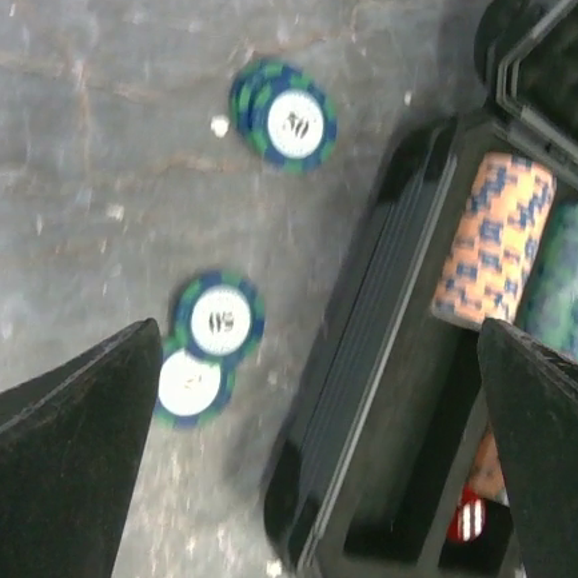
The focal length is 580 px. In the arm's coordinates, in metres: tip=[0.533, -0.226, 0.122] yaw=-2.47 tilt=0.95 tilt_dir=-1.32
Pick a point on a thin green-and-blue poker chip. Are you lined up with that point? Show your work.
Thin green-and-blue poker chip: pixel (220, 311)
Where the gripper would land if lowered vertically: (201, 295)
Error right in the picture ≈ 0.009 m
Error up in the picture ≈ -0.007 m
Picture right, in the arm's axes = (cos(yaw), sin(yaw)) = (cos(-2.47), sin(-2.47)) = (-0.783, -0.622)
Picture up, in the arm's axes = (-sin(yaw), cos(yaw)) = (0.622, -0.783)
Move = error right × picture right + error up × picture up = 0.009 × (-0.783, -0.622) + (-0.007) × (0.622, -0.783) = (-0.011, 0.000) m
Target = tip + move = (0.533, -0.226) + (-0.011, 0.000) = (0.522, -0.226) m
Length of the move = √((-0.011)² + 0.000²) = 0.011 m
Lined up (within 0.02 m)? 0.011 < 0.02, so yes
